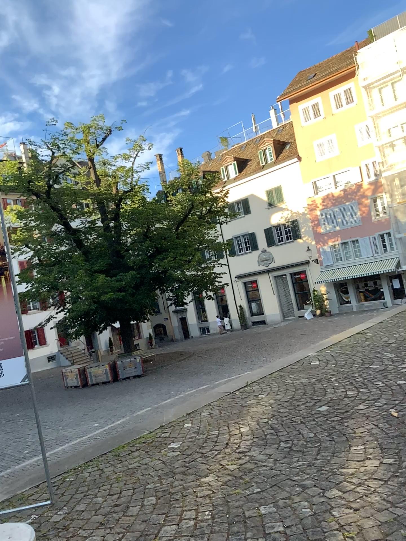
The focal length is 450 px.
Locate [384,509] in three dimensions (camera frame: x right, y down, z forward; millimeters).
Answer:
(948, 1268, 2346)

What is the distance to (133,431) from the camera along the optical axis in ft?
14.0

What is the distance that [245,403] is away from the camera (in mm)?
4574

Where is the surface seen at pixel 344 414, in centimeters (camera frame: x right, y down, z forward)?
(119, 125, 377)

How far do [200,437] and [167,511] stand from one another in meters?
1.20

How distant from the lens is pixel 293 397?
4.47 meters

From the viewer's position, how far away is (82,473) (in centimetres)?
350

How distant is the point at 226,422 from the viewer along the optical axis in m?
4.13

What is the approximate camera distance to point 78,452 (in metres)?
3.68

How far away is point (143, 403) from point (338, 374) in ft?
7.05

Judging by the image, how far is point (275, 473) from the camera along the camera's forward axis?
2.93m

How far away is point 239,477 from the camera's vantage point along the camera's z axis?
9.76ft

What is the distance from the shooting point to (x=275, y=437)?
3561 mm

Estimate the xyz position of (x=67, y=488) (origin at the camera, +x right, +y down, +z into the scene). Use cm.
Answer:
(-98, 164, 331)
